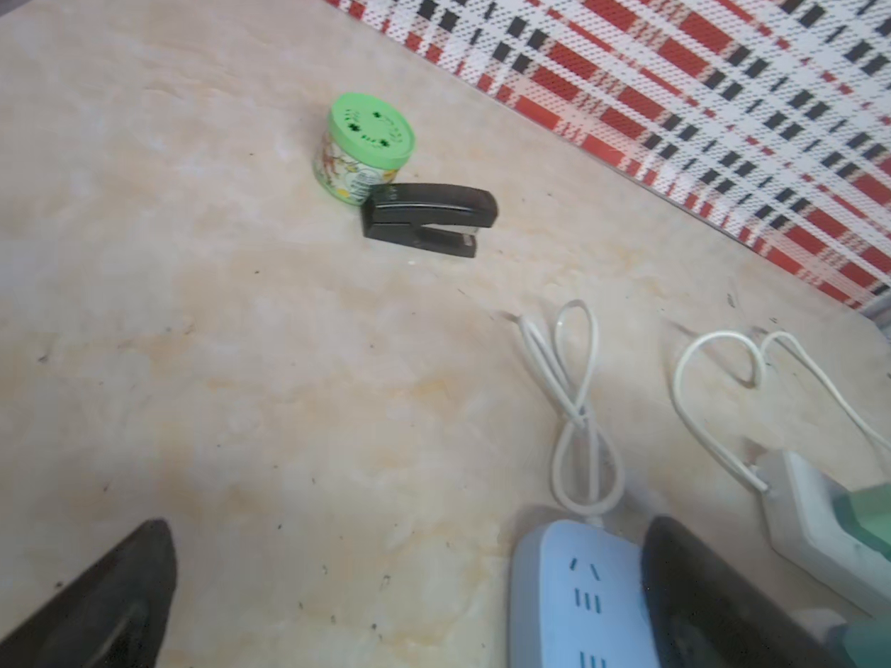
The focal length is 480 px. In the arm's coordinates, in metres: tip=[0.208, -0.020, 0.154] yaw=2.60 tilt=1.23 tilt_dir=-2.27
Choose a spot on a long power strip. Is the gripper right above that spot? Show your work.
Long power strip: at (807, 533)
Going straight down, the gripper lands at: (254, 650)
Error right in the image ≈ 0.379 m
Error up in the image ≈ 0.075 m
Image right, in the arm's axes = (cos(yaw), sin(yaw)) = (cos(2.60), sin(2.60)) = (-0.857, 0.516)
Image up, in the arm's axes = (-sin(yaw), cos(yaw)) = (-0.516, -0.857)
Move = error right * image right + error up * image up = 0.379 * (-0.857, 0.516) + 0.075 * (-0.516, -0.857) = (-0.364, 0.131) m
Goal = tip + move = (0.208, -0.020) + (-0.364, 0.131) = (-0.156, 0.111) m
Length of the move = sqrt((-0.364)^2 + 0.131^2) = 0.387 m
Lined up (within 0.02 m)? 0.387 >= 0.02, so no
